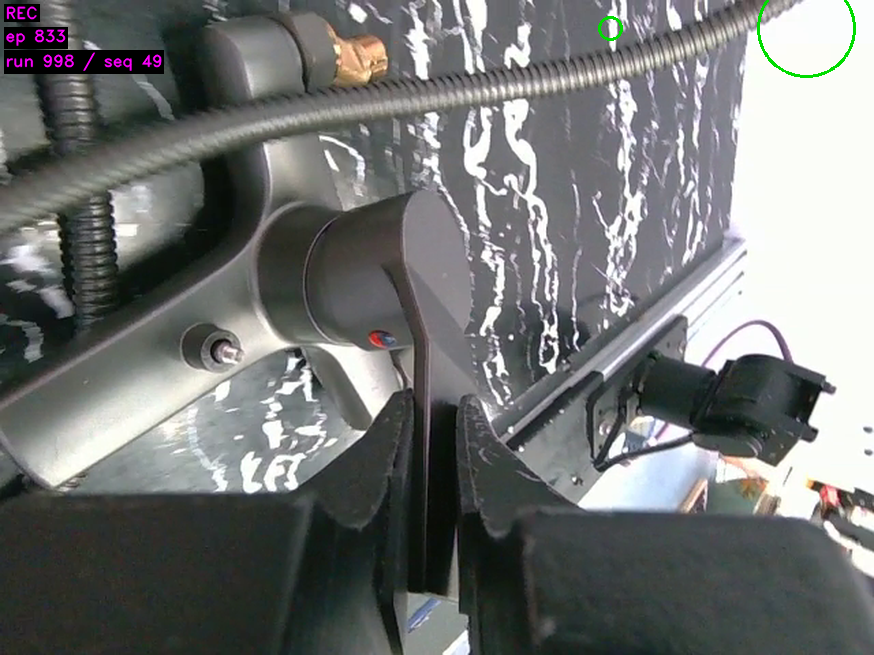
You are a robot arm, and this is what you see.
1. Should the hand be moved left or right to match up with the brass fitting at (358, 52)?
left
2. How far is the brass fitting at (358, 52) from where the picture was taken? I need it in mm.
214
